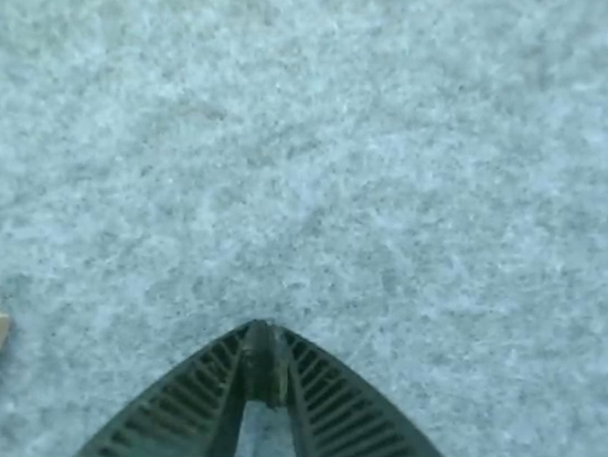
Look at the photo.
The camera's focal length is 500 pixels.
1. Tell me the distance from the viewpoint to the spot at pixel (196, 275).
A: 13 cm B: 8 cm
A
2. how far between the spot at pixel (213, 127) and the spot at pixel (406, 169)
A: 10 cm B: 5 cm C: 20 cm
B
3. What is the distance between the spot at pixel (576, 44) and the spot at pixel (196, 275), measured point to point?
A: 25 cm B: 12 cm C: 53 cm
B
